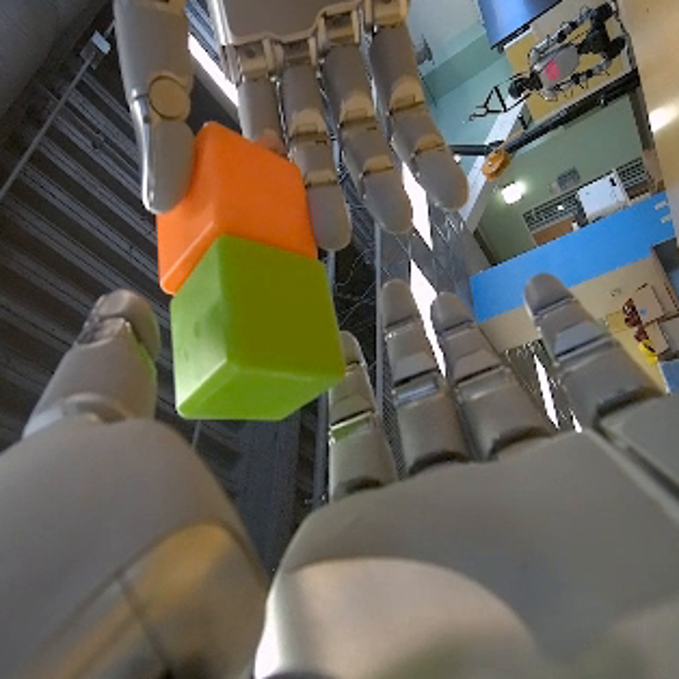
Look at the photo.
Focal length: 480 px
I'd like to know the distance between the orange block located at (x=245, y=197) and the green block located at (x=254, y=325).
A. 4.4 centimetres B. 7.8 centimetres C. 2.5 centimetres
A.

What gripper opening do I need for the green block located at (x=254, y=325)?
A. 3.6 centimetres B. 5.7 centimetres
B.

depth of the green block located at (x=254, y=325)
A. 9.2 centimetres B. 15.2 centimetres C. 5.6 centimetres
B.

